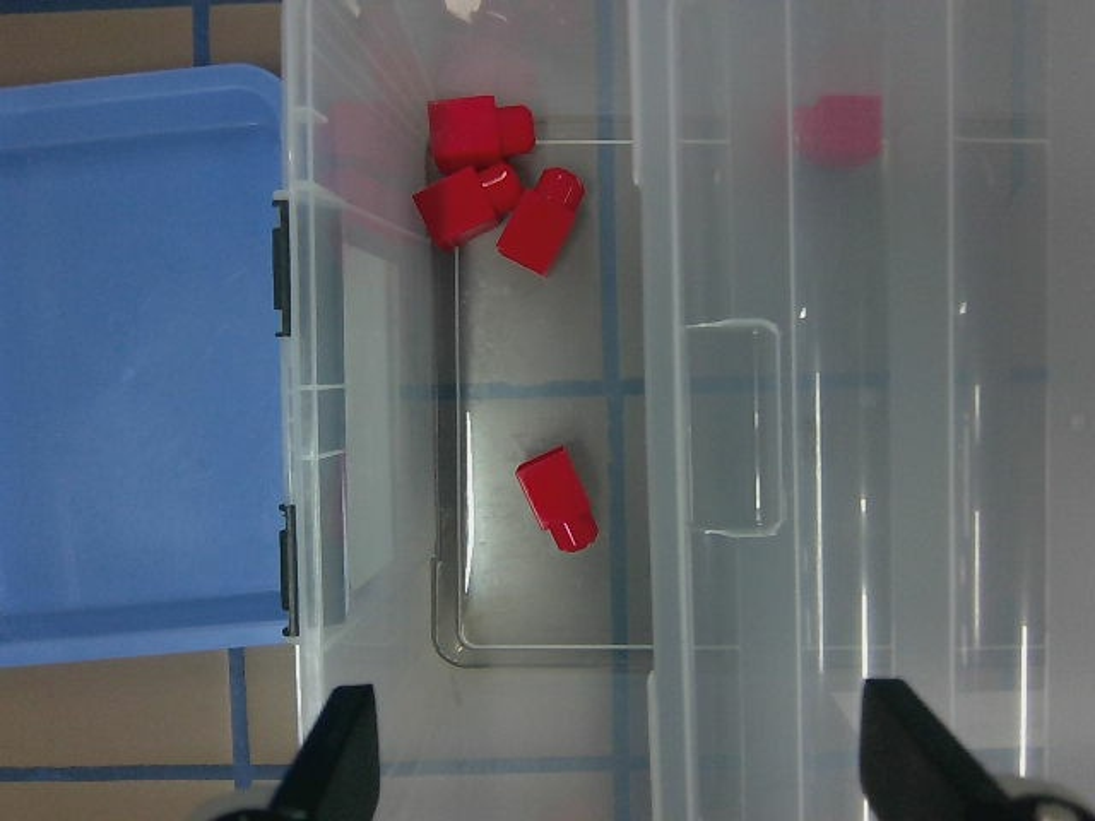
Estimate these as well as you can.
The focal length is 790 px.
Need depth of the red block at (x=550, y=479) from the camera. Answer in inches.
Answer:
17.4 inches
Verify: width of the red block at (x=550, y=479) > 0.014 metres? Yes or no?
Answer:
yes
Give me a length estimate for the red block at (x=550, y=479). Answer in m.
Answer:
0.056 metres
